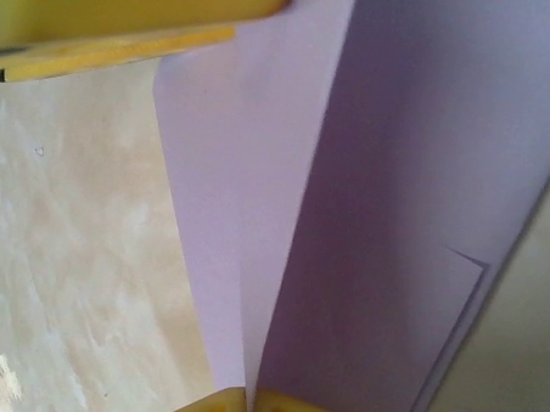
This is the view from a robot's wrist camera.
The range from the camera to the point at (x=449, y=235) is 7.7 cm.
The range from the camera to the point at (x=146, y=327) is 13.2 cm.
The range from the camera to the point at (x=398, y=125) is 8.2 cm.
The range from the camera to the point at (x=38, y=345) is 17.9 cm.
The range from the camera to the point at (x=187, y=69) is 11.6 cm.
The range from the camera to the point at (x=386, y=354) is 8.4 cm.
